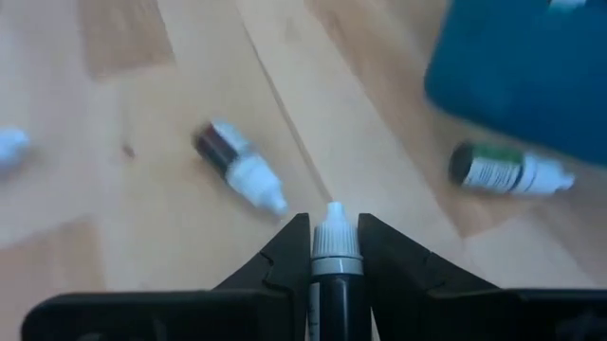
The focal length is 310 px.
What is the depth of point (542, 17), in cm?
9.8
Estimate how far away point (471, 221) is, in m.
0.132
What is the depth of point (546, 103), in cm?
12.6
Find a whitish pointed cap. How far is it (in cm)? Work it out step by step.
Pixel: (336, 238)
Edges: (315, 230), (356, 230)
Span in pixels = 356 - 315 = 41 px
Physical span: about 1.3 cm
Distance = focal length * physical span / span in pixels = 310 * 1.3 / 41 = 9.8 cm
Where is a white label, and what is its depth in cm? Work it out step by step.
Pixel: (491, 174)
Edges: (470, 170), (515, 179)
Span in pixels = sqrt((515 - 470)^2 + (179 - 170)^2) = 46 px
Physical span: about 1.9 cm
Distance = focal length * physical span / span in pixels = 310 * 1.9 / 46 = 12.8 cm
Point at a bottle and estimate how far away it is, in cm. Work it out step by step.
Pixel: (340, 308)
Edges: (311, 271), (362, 271)
Span in pixels = 362 - 311 = 51 px
Physical span: about 1.4 cm
Distance = focal length * physical span / span in pixels = 310 * 1.4 / 51 = 8.5 cm
